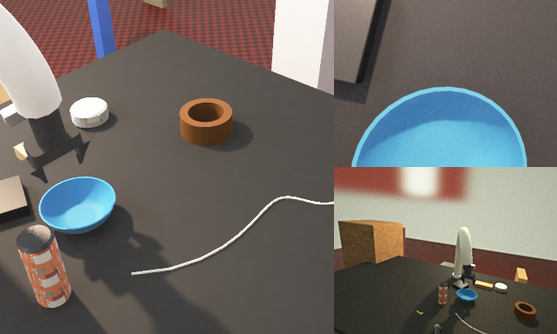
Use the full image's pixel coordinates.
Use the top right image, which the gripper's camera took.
Operator: Of the spot at pixel column 535, row 121 and the spot at pixel column 370, row 49, which sits deeper in the scene?
Robot: the spot at pixel column 535, row 121
Operator: Estimate the real-world distance between the bowl at column 442, row 151 and the spot at pixel column 515, row 4. (Unit: centimetres)
Robot: 16.3 centimetres
Operator: Need to know if the bowl at column 442, row 151 is further from the camera than the spot at pixel column 344, row 37. Answer yes or no.
Robot: yes
Operator: Please report the distance between the lens and the spot at pixel column 427, row 137. (Unit: centimetres)
Robot: 19.1 centimetres
Operator: Depth estimate for the spot at pixel column 426, row 166, please. (Unit: centimetres)
Robot: 19.3 centimetres
Operator: How far is the spot at pixel column 515, row 4 from where the picture was taken in centimetres?
Robot: 20.0 centimetres
